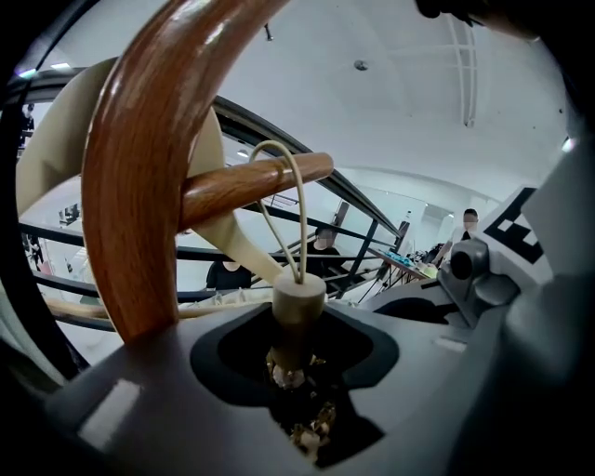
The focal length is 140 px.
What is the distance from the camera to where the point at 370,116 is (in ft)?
8.10

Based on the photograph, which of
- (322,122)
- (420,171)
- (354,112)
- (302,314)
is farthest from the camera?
(322,122)

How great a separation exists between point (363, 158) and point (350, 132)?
873 mm

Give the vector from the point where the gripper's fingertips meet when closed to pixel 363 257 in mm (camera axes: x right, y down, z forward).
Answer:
(565, 142, 1005)

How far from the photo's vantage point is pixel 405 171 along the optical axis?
81.75 inches

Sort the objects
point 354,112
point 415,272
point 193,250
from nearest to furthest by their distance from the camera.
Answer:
point 193,250 < point 415,272 < point 354,112

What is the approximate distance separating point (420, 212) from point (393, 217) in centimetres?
80.3

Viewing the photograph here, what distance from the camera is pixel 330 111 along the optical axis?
284.5cm

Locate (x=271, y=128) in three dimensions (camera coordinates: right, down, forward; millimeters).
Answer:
(-66, -300, 338)

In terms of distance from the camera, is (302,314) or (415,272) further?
(415,272)

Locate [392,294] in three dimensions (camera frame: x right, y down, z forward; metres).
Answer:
(0.084, 0.051, 0.102)

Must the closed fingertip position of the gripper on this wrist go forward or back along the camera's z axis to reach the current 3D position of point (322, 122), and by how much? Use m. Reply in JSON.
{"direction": "forward", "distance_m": 3.259}

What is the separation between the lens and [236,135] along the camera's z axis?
1.010 ft

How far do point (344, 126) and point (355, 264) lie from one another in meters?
3.63

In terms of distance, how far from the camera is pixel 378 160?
247.0cm

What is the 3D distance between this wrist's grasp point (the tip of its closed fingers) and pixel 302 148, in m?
0.46

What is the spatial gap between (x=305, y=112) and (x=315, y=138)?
0.80 m

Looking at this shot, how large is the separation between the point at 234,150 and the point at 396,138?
5.89 m

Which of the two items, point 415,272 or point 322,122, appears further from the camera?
point 322,122

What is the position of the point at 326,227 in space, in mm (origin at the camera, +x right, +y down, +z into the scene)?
(159, -39, 702)

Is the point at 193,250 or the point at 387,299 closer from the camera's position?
the point at 387,299

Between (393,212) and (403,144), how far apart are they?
217.9 cm

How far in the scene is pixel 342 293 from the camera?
1.19m

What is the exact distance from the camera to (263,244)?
236.7 centimetres

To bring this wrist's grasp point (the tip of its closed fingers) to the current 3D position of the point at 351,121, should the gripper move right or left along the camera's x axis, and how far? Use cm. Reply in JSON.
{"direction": "right", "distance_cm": 140.4}

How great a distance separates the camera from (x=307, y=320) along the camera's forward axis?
0.277 feet

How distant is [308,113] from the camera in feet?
10.33
